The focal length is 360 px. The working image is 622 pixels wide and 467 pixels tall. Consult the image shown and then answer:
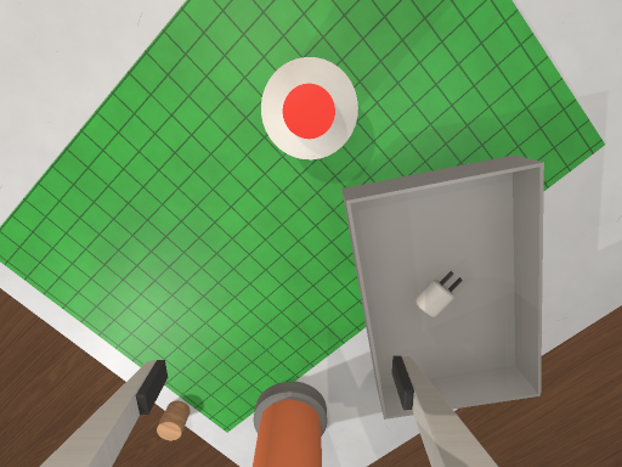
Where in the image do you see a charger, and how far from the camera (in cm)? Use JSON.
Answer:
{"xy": [436, 296], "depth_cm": 37.4}

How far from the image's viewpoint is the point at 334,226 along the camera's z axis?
0.375 meters

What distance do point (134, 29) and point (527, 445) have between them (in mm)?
1993

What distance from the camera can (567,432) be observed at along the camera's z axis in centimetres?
154.4

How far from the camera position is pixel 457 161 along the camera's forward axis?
1.155 ft

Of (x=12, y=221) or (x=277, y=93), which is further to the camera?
(x=12, y=221)

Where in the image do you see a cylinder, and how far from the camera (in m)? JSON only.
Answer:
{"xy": [174, 421], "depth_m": 0.426}

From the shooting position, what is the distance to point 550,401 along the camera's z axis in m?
1.490

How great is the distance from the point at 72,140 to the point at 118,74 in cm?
7.9

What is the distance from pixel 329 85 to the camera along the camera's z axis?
22.3 cm

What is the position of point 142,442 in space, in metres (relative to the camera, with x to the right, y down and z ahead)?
(-0.730, 0.903, 1.572)

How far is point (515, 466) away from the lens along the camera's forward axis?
1612 mm

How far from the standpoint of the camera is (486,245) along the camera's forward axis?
0.378m

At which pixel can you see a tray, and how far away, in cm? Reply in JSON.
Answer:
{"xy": [467, 245], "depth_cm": 37.8}

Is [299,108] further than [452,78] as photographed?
No

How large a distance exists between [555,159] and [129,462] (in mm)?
1968

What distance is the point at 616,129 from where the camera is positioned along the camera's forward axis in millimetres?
343

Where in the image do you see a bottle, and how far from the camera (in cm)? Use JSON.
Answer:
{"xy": [309, 108], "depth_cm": 20.5}

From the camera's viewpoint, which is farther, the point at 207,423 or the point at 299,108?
the point at 207,423

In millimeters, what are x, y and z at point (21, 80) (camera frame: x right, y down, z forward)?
(-264, -139, 331)

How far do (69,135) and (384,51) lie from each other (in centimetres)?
30.4
